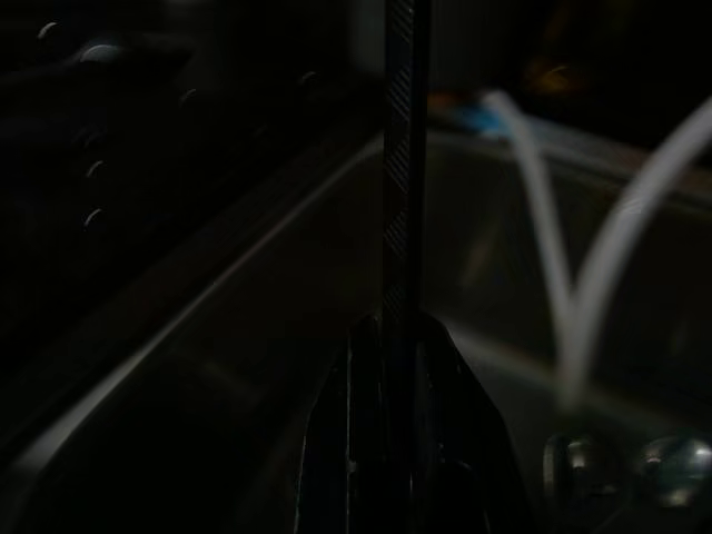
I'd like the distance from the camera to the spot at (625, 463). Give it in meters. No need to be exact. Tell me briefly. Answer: Maybe 0.33 m.
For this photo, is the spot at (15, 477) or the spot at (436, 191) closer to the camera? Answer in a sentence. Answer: The nearer one is the spot at (15, 477).
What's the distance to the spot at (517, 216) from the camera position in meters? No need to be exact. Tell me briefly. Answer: About 0.31 m.
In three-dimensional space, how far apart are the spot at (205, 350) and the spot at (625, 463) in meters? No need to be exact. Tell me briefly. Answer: 0.32 m
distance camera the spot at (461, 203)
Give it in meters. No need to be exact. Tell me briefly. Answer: Close to 0.32 m.
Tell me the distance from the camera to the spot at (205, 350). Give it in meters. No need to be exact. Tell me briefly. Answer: About 0.20 m.
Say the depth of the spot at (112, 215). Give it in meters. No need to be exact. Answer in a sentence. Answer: The depth is 0.18 m.
